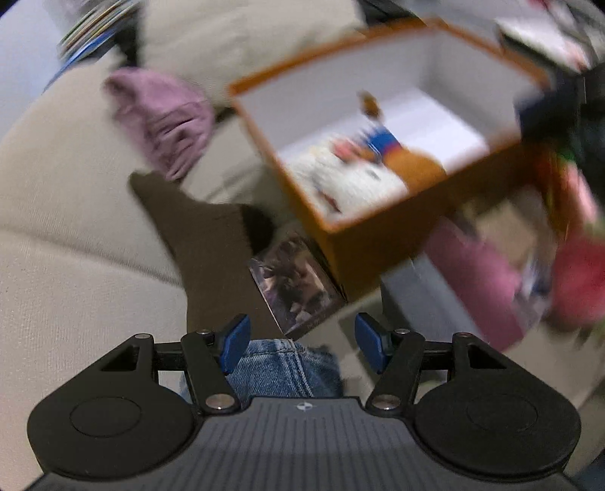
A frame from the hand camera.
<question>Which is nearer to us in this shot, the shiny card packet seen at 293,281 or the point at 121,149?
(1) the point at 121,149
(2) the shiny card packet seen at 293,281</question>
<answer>2</answer>
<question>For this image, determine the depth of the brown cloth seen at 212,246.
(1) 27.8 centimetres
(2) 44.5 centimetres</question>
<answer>1</answer>
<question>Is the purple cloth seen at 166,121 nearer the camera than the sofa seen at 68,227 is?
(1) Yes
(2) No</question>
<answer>2</answer>
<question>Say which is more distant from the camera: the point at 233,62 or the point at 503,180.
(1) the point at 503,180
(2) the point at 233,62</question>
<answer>2</answer>
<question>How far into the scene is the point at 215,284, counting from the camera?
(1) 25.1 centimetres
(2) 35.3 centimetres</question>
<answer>1</answer>
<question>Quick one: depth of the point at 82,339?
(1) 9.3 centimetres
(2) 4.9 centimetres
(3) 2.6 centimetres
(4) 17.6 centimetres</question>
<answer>4</answer>
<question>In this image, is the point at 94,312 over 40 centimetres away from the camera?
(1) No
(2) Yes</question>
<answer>1</answer>
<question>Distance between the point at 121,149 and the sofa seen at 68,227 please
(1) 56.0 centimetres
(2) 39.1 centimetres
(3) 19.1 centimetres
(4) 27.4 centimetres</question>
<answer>3</answer>
